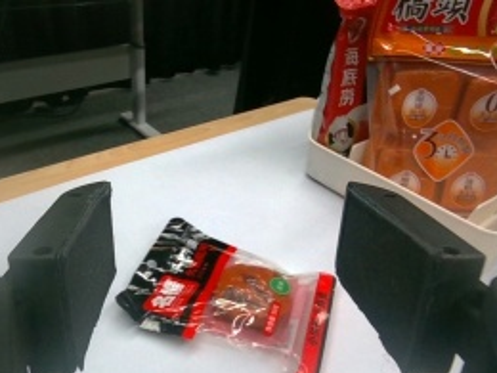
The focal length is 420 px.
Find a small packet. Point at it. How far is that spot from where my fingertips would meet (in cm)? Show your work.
Where the fingertips would meet: at (220, 211), depth ≈ 10.8 cm
Small packet: at (203, 289), depth ≈ 32.7 cm
Ahead = object depth - fingertip depth = 32.7 - 10.8 = 21.9 cm
Right of the fingertips ≈ -0.4 cm
Down from the fingertips ≈ 5.2 cm
Total distance = sqrt(ahead^2 + right^2 + down^2) = sqrt(21.9^2 + (-0.4)^2 + 5.2^2) = 22.5 cm
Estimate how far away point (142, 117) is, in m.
1.990
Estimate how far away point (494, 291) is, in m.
0.070
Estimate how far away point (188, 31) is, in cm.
246.0
